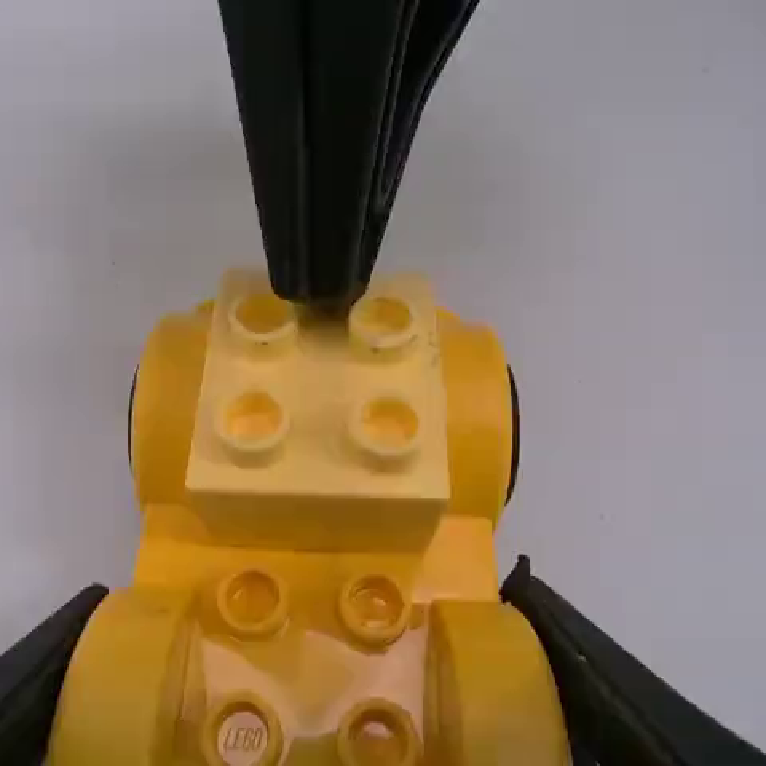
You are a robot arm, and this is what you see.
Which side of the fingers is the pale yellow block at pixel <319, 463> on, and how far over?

1 mm right.

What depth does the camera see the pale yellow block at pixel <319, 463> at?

75 mm.

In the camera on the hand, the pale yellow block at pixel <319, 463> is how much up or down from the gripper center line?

31 mm up.

